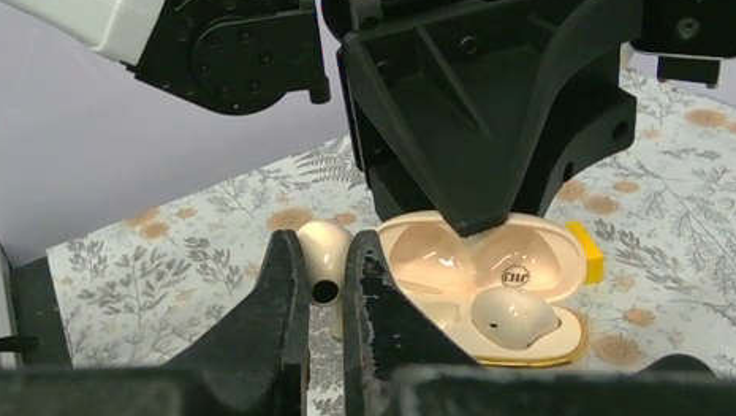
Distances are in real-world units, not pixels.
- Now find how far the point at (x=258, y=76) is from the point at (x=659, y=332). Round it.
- About 36 centimetres.
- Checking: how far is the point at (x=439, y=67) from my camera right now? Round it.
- About 20 centimetres.
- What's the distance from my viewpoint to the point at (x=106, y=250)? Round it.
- About 67 centimetres.
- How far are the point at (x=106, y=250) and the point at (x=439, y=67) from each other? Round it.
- About 55 centimetres.
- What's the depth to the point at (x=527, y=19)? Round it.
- About 22 centimetres.
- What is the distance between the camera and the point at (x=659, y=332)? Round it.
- About 50 centimetres.
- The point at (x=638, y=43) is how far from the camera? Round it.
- About 27 centimetres.
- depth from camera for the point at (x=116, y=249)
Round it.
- About 67 centimetres.
